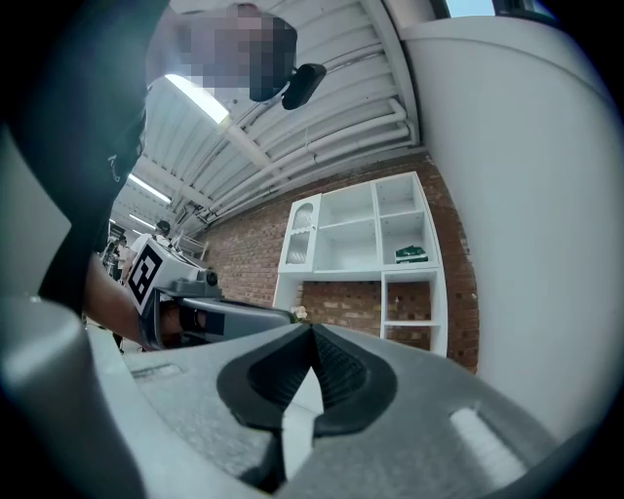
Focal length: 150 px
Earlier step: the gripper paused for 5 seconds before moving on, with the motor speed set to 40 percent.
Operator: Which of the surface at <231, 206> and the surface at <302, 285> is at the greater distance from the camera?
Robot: the surface at <231, 206>
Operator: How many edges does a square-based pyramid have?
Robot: A square-based pyramid has eight edges.
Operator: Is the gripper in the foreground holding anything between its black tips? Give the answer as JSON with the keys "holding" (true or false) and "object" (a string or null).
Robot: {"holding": false, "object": null}
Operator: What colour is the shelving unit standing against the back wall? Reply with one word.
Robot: White
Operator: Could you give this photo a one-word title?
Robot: Workshop
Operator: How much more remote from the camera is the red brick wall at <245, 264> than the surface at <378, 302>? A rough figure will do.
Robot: 3 ft
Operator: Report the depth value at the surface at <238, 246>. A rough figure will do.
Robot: 7 ft
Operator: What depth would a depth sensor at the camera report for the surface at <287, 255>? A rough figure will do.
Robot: 4 ft
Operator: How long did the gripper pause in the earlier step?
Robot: 5 seconds
